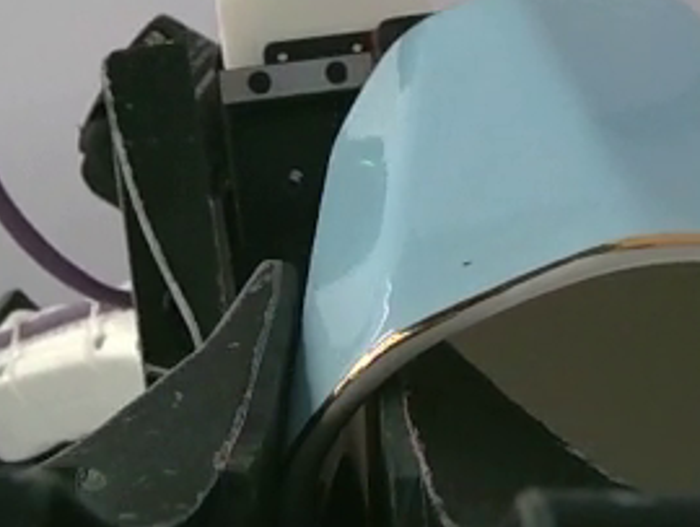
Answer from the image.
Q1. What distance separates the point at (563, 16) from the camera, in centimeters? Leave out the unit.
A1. 14.7

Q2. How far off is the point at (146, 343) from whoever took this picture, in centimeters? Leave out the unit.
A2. 24.8

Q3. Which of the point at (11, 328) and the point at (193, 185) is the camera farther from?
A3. point at (11, 328)

